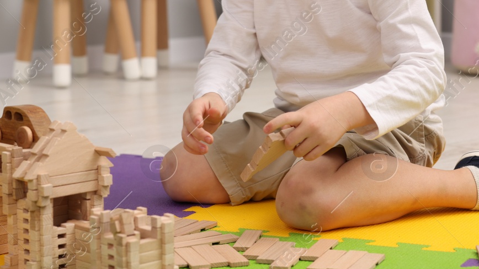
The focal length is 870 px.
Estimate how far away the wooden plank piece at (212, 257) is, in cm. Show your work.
Edge pixels: (191, 247), (228, 263)
True size: about 3.9 cm
Size in the image = sqrt((228 - 191)^2 + (263 - 247)^2) = 40 px
Distance = focal length * true size / size in the image = 870 * 3.9 / 40 = 84.8 cm
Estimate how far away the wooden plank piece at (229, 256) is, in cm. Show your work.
Edge pixels: (215, 244), (242, 266)
True size: about 3.2 cm
Size in the image = sqrt((242 - 215)^2 + (266 - 244)^2) = 35 px
Distance = focal length * true size / size in the image = 870 * 3.2 / 35 = 79.5 cm
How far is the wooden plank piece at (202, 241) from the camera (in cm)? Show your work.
Edge pixels: (174, 241), (238, 235)
True size: about 6.6 cm
Size in the image = sqrt((238 - 174)^2 + (241 - 235)^2) = 64 px
Distance = focal length * true size / size in the image = 870 * 6.6 / 64 = 89.7 cm
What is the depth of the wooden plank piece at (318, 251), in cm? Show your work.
Edge pixels: (302, 260), (332, 239)
True size: about 3.6 cm
Size in the image = sqrt((332 - 302)^2 + (260 - 239)^2) = 37 px
Distance = focal length * true size / size in the image = 870 * 3.6 / 37 = 84.6 cm
